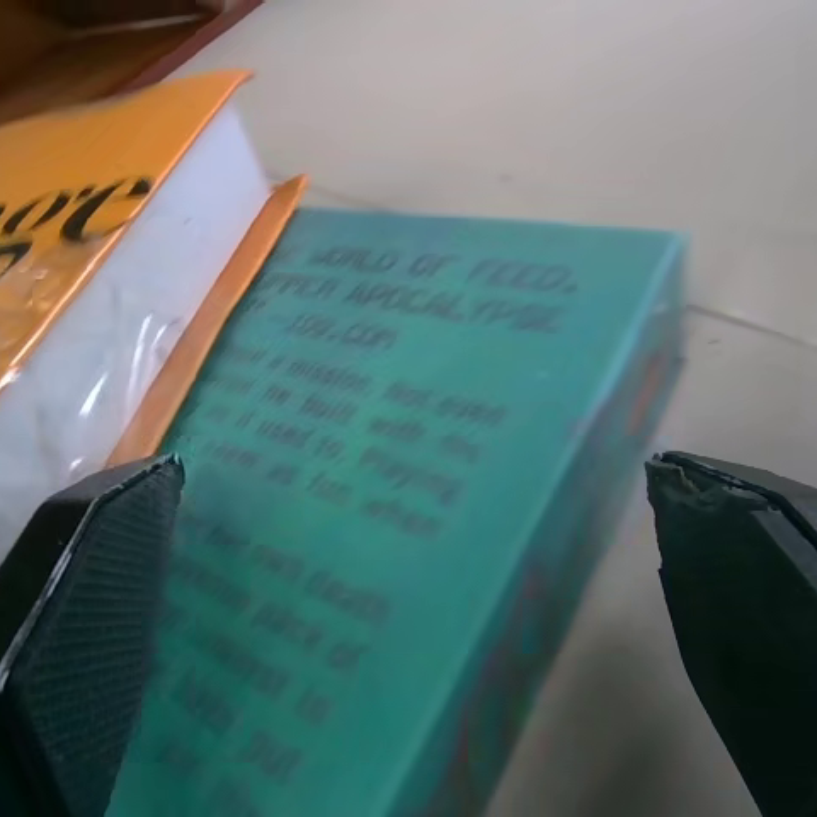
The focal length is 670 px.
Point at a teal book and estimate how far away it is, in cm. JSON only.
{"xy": [411, 433], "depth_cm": 9.5}
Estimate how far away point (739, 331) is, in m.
0.12
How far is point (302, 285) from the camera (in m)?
0.13
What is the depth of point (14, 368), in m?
0.10
